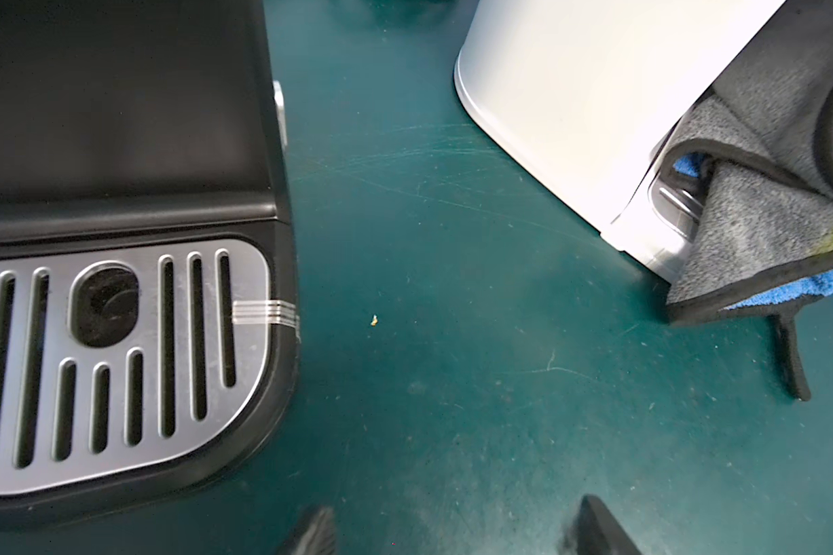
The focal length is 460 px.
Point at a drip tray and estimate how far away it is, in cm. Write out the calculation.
Pixel: (100, 369)
Endpoints: (75, 253), (96, 478)
Size in pixels = sqrt((96 - 75)**2 + (478 - 253)**2) = 226 px
Actual size ~ 6.7 cm
Depth = focal length * actual size / size in pixels = 460 * 6.7 / 226 = 13.6 cm
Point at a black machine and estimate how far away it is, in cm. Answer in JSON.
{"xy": [46, 115], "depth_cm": 12.6}
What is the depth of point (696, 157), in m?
0.233
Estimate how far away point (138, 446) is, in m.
0.137
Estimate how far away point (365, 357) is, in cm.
17.9
